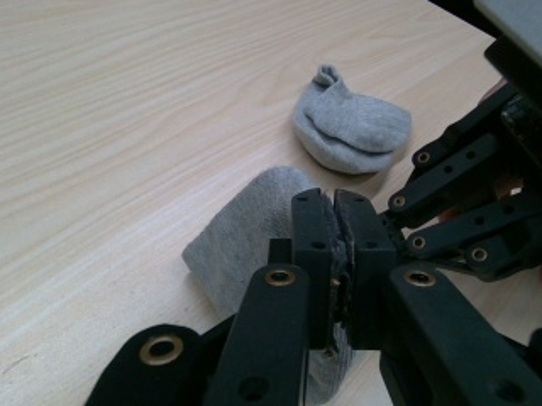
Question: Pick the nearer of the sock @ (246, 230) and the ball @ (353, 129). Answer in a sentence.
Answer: Of the sock @ (246, 230) and the ball @ (353, 129), the lower depth value goes to the sock.

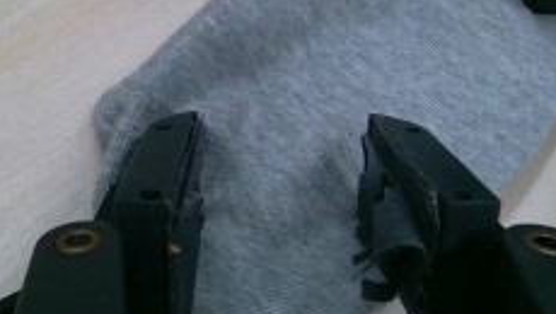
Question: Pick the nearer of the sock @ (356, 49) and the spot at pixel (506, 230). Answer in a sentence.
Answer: Of the sock @ (356, 49) and the spot at pixel (506, 230), the lower depth value goes to the spot at pixel (506, 230).

